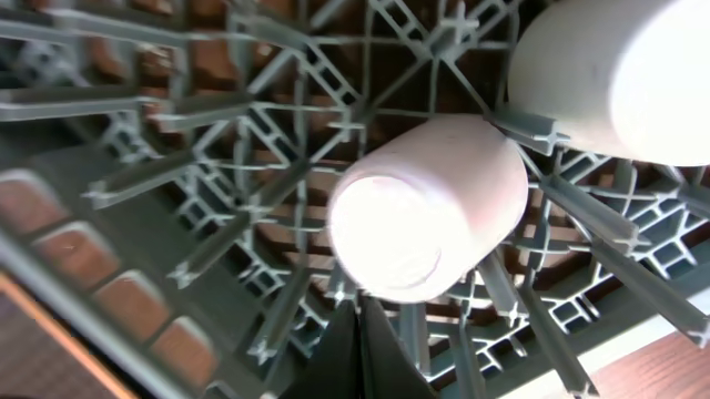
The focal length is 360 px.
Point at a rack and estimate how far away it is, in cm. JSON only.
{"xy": [166, 166], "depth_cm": 20.2}
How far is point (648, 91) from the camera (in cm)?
10.8
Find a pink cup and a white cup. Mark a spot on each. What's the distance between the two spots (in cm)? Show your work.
Pink cup: at (432, 205), depth ≈ 11.3 cm
White cup: at (621, 67), depth ≈ 10.8 cm
Gap in the image plane ≈ 7.0 cm
Depth gap = 11.3 - 10.8 = 0.5 cm
Total distance = sqrt(gap in the image plane^2 + depth gap^2) = sqrt(7.0^2 + 0.5^2) = 7.0 cm
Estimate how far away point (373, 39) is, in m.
0.195
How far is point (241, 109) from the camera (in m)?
0.202
